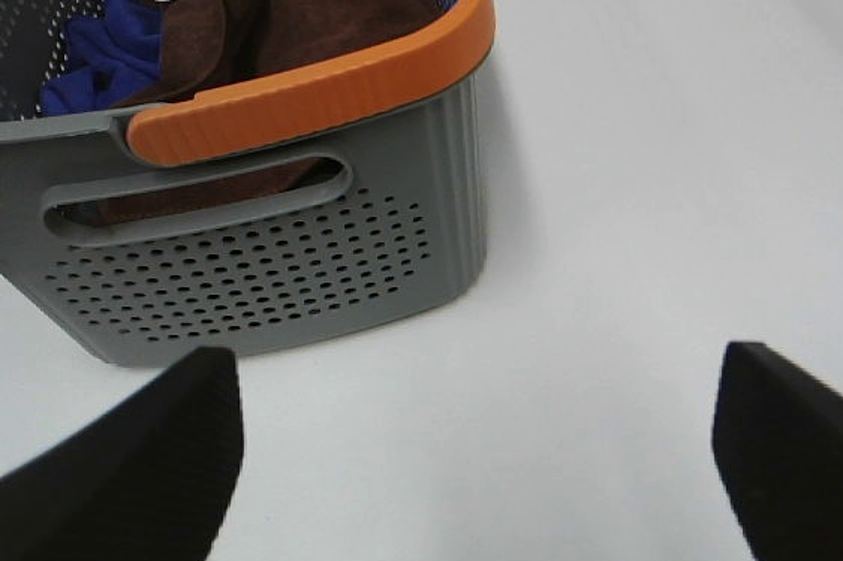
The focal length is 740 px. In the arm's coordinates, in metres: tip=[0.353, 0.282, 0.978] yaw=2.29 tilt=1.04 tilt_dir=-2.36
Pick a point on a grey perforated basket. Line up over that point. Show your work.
Grey perforated basket: pixel (286, 259)
Going straight down, the gripper lands: below the image
Error right in the image ≈ -0.099 m
Error up in the image ≈ 0.142 m
Image right, in the arm's axes = (cos(yaw), sin(yaw)) = (cos(2.29), sin(2.29)) = (-0.659, 0.752)
Image up, in the arm's axes = (-sin(yaw), cos(yaw)) = (-0.752, -0.659)
Move = error right × image right + error up × image up = -0.099 × (-0.659, 0.752) + 0.142 × (-0.752, -0.659) = (-0.042, -0.168) m
Goal = tip + move = (0.353, 0.282) + (-0.042, -0.168) = (0.311, 0.114) m
Distance to move = √((-0.042)² + (-0.168)²) = 0.173 m
Lined up already (within 0.02 m)? 0.173 ≥ 0.02, so no
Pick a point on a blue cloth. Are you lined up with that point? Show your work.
Blue cloth: pixel (105, 57)
Going straight down, the gripper lands: below the image
Error right in the image ≈ -0.240 m
Error up in the image ≈ 0.302 m
Image right, in the arm's axes = (cos(yaw), sin(yaw)) = (cos(2.29), sin(2.29)) = (-0.659, 0.752)
Image up, in the arm's axes = (-sin(yaw), cos(yaw)) = (-0.752, -0.659)
Move = error right × image right + error up × image up = -0.240 × (-0.659, 0.752) + 0.302 × (-0.752, -0.659) = (-0.069, -0.379) m
Goal = tip + move = (0.353, 0.282) + (-0.069, -0.379) = (0.284, -0.097) m
Distance to move = √((-0.069)² + (-0.379)²) = 0.385 m
Lined up (within 0.02 m)? 0.385 ≥ 0.02, so no
